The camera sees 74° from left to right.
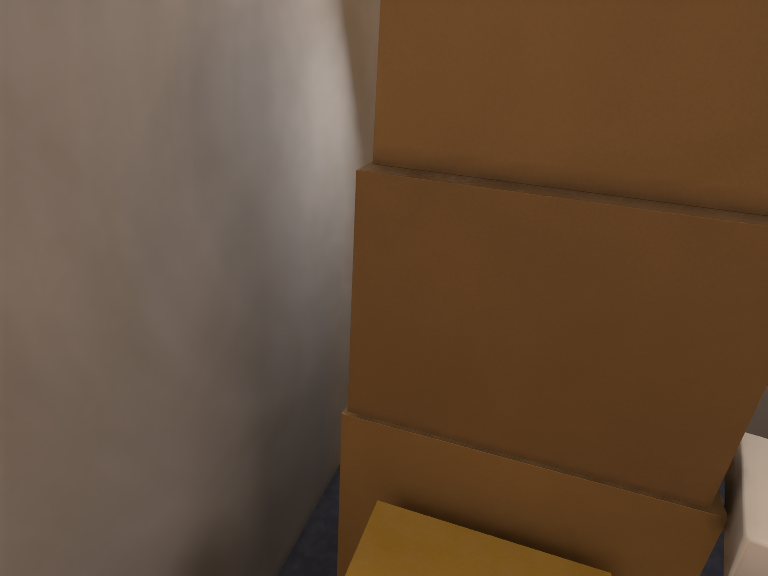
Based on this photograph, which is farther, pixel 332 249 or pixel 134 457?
pixel 332 249

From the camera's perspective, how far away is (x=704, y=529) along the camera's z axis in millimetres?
979

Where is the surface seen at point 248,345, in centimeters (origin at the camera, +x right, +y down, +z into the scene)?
(-31.3, 13.3, 118.0)

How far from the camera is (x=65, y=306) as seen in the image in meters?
0.685

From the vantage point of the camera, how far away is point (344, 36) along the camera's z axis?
4.464 ft

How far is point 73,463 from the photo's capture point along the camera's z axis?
749 millimetres

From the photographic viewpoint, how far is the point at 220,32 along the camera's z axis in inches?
34.66

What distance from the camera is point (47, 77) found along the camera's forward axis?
60.1cm

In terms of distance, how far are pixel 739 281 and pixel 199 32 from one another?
0.946 meters

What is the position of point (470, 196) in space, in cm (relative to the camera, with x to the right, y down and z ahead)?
(14.8, -15.7, 87.7)

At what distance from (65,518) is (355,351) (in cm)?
56.5

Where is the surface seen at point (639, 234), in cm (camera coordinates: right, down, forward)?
(40.8, -8.5, 81.5)

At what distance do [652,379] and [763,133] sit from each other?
1.400 ft

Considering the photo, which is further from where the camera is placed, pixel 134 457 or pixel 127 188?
pixel 134 457

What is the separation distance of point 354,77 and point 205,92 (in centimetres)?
70.0

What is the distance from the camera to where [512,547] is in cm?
96.0

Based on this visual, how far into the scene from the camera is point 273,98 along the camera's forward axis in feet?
3.551

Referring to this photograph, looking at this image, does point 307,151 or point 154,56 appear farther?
point 307,151

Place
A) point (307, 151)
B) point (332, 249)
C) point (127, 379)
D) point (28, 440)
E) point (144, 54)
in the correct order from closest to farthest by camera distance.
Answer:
point (28, 440), point (144, 54), point (127, 379), point (307, 151), point (332, 249)

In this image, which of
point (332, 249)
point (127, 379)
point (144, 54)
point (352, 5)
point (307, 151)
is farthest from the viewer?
point (332, 249)

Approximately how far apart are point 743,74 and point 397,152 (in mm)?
541

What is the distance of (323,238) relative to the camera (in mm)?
1483

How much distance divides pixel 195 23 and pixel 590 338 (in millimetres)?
849
